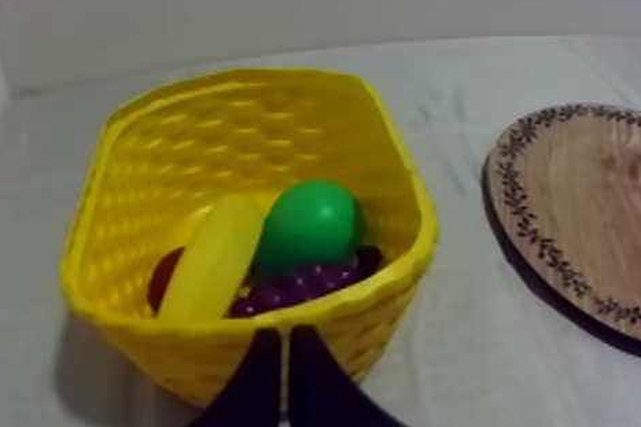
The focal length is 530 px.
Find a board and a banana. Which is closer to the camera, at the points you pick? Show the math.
Board: pixel (634, 228), depth ≈ 33.9 cm
Banana: pixel (213, 261), depth ≈ 30.7 cm
Depths: 30.7 < 33.9
Answer: banana
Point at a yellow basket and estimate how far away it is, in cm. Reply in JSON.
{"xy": [367, 326], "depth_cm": 23.5}
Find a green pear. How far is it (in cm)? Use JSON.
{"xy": [308, 225], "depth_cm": 32.2}
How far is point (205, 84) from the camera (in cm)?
38.6
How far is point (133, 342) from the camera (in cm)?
23.0
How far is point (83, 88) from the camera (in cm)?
65.4
